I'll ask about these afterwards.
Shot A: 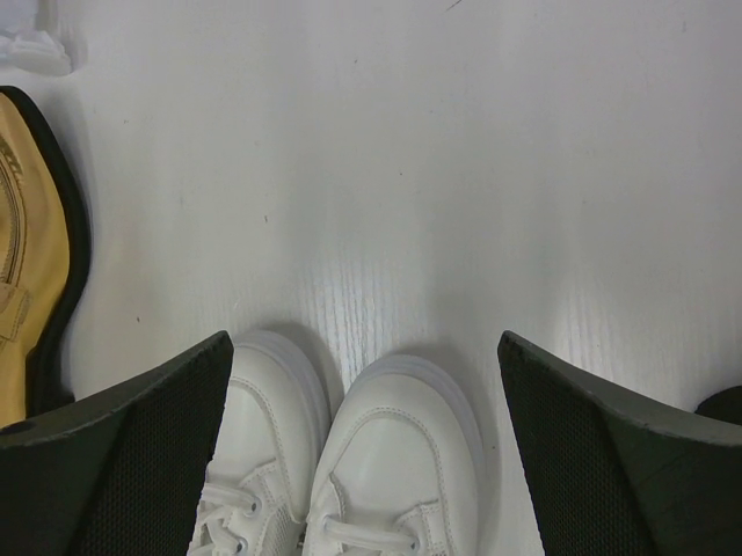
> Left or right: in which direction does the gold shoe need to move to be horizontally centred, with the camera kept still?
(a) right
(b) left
a
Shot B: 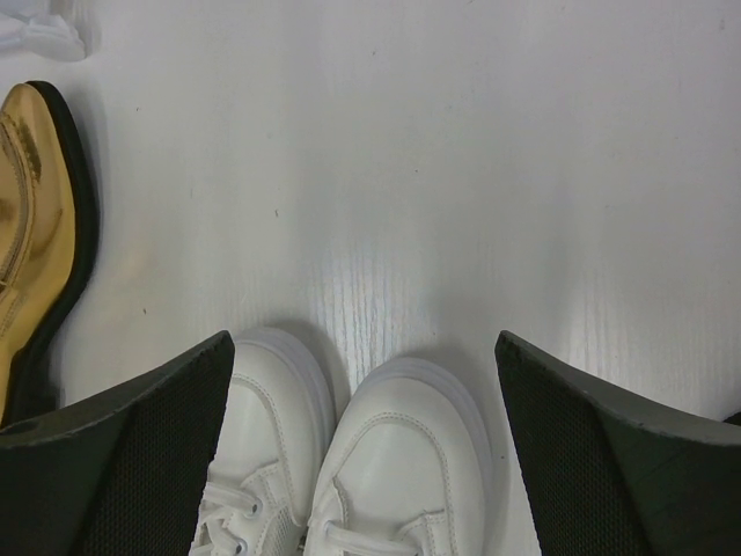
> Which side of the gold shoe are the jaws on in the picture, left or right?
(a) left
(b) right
b
